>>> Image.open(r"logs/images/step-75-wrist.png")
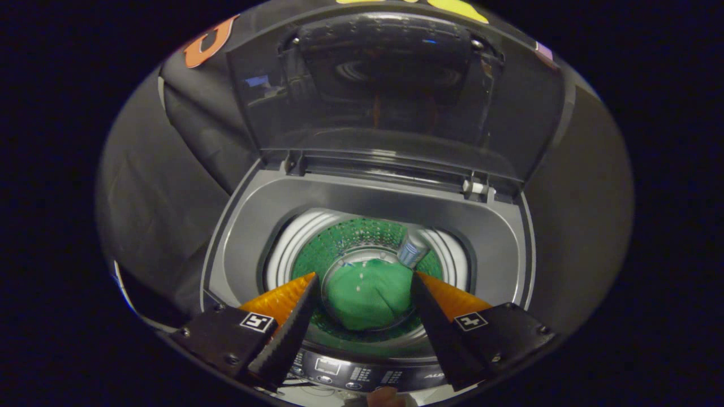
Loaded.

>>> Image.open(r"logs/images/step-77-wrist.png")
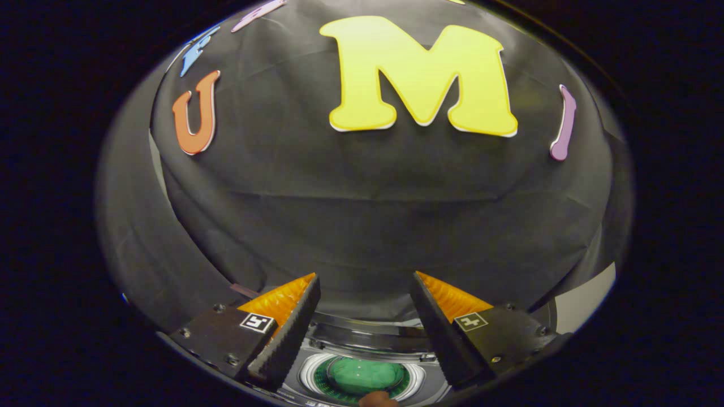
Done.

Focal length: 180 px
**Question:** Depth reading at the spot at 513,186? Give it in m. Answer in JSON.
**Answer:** {"estimate_m": 0.342}

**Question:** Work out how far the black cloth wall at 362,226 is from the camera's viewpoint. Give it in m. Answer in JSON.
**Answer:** {"estimate_m": 0.470}

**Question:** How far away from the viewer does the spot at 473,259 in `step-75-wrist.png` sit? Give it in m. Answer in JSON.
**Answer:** {"estimate_m": 0.177}

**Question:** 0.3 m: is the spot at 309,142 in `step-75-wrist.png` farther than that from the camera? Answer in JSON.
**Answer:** {"estimate": false}

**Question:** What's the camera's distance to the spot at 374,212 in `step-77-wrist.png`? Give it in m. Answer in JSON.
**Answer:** {"estimate_m": 0.440}

